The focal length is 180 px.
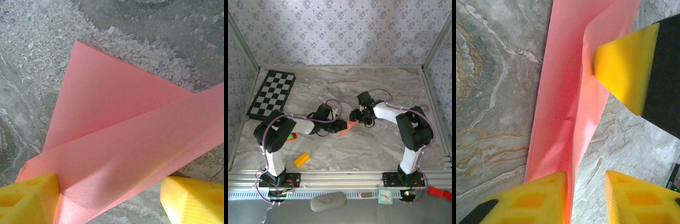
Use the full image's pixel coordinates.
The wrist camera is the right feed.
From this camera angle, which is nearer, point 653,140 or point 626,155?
point 626,155

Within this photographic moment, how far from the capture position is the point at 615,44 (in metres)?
0.079

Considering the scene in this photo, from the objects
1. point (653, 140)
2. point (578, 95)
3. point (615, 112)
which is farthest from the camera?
point (653, 140)

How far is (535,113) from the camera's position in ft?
0.304

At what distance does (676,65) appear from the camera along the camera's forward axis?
0.199 ft

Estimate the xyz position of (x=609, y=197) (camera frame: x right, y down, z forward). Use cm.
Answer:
(1.8, 3.7, 7.8)

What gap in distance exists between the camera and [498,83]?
0.254 ft

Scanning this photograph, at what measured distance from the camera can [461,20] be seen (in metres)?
0.065

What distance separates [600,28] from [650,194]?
0.100 metres

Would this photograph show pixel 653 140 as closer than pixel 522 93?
No

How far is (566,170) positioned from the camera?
0.110 metres

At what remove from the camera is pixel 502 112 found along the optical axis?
0.080 meters

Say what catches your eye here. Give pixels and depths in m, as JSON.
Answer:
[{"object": "marble", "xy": [492, 112], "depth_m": 0.077}]

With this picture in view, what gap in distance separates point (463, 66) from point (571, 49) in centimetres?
5.6

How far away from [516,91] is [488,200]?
0.145ft

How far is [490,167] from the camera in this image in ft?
0.259

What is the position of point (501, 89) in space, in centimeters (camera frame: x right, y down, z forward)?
(-2.8, -0.9, 7.9)

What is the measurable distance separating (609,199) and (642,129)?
0.506ft
